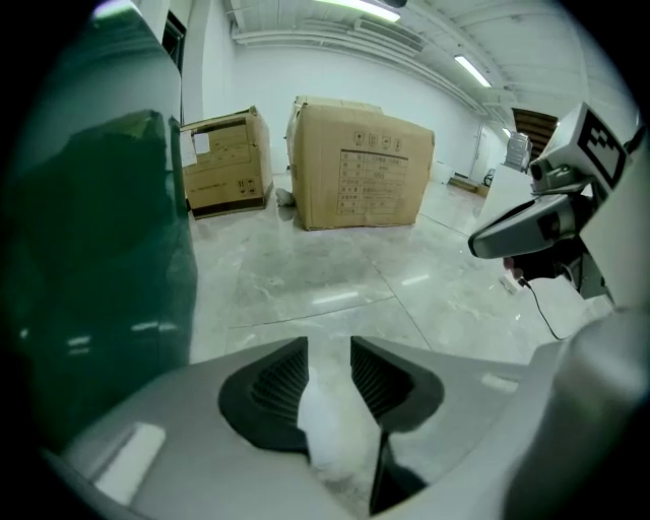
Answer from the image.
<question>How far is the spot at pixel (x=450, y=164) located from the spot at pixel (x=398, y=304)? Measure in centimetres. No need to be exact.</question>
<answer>About 475 cm, straight-line.</answer>
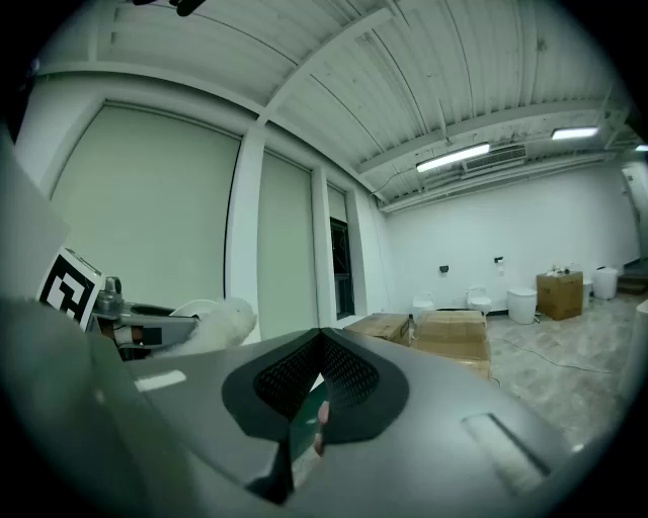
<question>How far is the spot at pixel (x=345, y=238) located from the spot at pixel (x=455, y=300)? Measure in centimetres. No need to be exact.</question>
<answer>About 224 cm, straight-line.</answer>
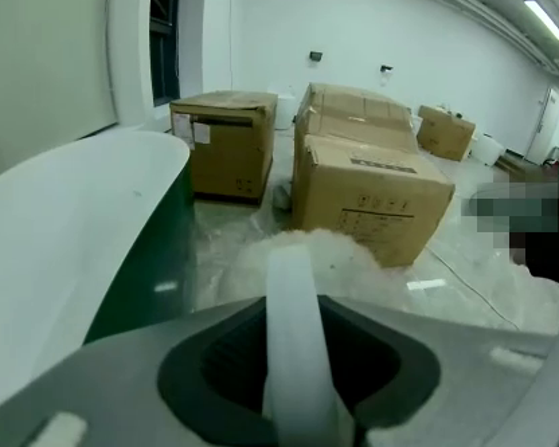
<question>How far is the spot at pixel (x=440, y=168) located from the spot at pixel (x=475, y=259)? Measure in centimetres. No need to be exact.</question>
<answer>About 150 cm, straight-line.</answer>
